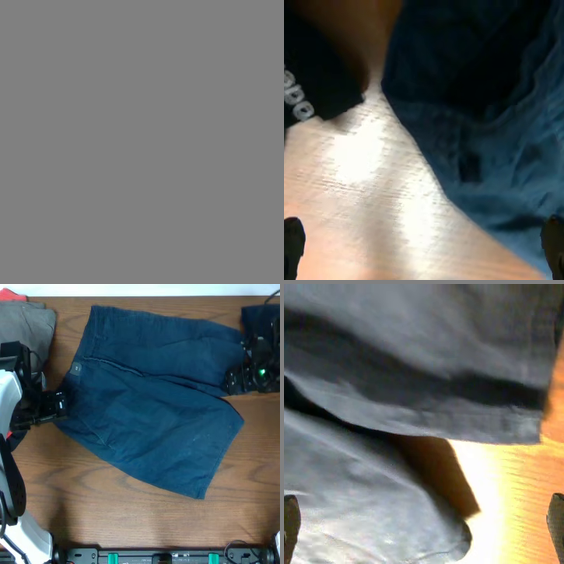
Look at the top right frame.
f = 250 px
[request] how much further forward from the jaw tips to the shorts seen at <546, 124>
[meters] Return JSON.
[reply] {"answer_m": 0.059}
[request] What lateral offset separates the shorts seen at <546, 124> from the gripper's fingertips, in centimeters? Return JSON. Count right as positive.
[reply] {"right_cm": 6.9}
